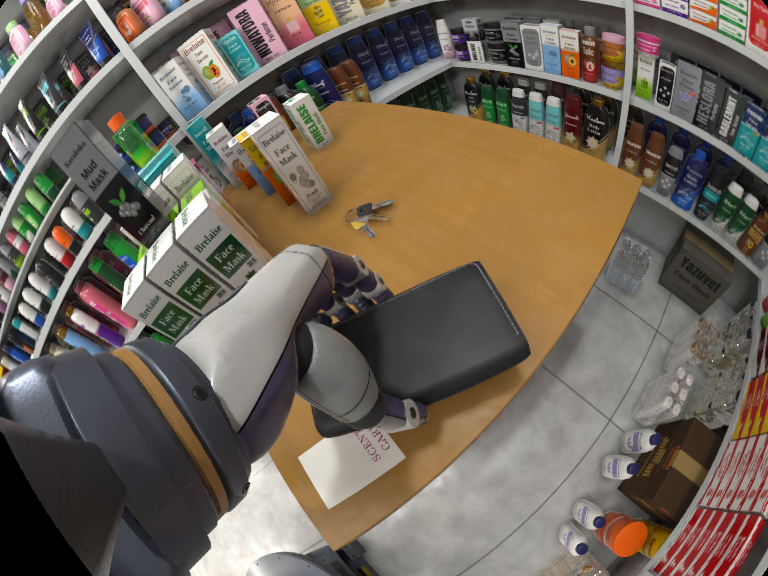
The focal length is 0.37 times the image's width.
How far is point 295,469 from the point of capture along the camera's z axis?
0.754ft

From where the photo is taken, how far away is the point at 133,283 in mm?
201

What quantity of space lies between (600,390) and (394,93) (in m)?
1.227

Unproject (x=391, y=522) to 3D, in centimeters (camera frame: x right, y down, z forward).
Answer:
(2.5, 79.7, 74.5)

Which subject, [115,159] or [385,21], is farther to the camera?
[385,21]

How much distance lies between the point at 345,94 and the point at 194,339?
91.2 centimetres

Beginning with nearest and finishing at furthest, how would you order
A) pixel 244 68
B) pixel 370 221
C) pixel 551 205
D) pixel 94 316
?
pixel 551 205
pixel 370 221
pixel 244 68
pixel 94 316

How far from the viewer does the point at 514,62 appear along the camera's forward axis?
68.0cm

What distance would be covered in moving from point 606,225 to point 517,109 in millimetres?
878

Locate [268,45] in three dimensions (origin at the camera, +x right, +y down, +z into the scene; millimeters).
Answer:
(-304, -638, 519)

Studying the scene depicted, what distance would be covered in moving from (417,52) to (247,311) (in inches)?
49.37

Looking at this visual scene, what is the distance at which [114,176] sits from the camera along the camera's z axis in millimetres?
168

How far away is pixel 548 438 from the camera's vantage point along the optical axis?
73.0cm

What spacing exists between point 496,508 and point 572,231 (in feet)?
2.875

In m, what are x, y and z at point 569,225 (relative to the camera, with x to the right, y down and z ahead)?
(0.203, -0.068, 0.263)

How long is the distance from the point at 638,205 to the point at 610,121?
0.393 meters

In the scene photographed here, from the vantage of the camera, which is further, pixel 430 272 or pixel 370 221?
pixel 370 221

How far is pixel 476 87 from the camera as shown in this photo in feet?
2.979

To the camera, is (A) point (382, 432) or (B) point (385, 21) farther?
(B) point (385, 21)

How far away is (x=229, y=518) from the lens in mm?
884

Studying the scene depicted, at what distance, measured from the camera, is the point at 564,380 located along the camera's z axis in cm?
80.4

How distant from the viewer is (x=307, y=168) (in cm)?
36.8

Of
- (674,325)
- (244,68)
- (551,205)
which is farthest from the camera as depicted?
(674,325)
